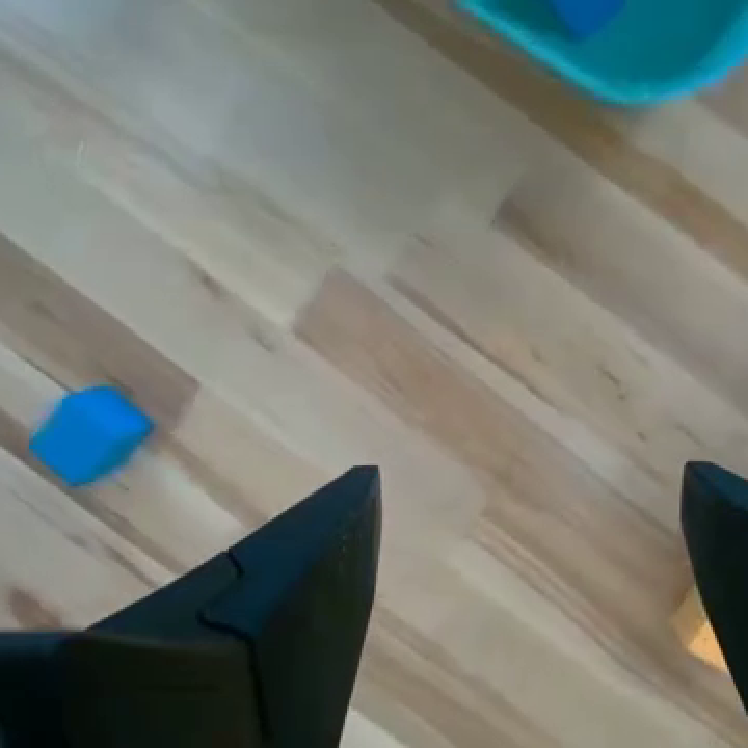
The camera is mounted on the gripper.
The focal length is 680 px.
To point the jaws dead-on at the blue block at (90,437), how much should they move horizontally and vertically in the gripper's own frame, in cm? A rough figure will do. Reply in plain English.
To center the blue block at (90,437) on the tool axis, the gripper moves 18 centimeters left and 7 centimeters down.
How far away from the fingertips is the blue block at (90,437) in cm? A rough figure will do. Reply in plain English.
The Euclidean distance from the gripper fingertips to the blue block at (90,437) is 25 centimeters.
